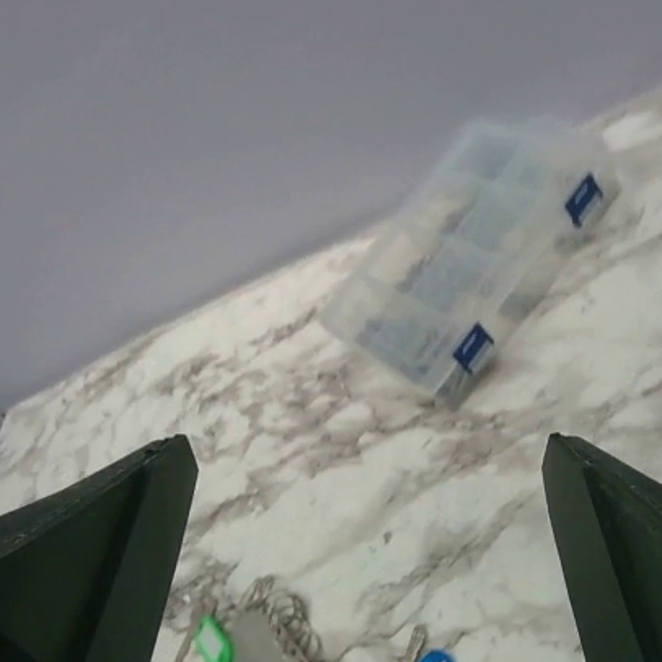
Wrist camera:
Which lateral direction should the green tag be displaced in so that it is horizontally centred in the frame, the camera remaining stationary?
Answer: right
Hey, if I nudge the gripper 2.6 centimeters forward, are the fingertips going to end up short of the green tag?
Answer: Yes.
